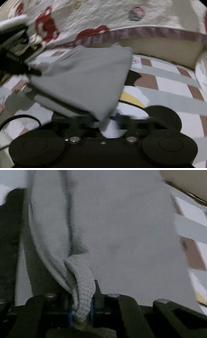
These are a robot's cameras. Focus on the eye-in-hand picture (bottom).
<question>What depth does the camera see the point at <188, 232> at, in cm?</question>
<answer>I'd estimate 44.1 cm.</answer>
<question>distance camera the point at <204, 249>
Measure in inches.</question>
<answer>Roughly 17.5 in.</answer>
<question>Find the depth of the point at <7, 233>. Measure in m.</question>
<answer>Close to 0.208 m.</answer>
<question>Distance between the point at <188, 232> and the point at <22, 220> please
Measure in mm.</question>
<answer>Approximately 339 mm.</answer>
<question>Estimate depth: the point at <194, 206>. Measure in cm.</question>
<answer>Close to 54.7 cm.</answer>
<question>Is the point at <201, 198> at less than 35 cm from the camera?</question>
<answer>no</answer>
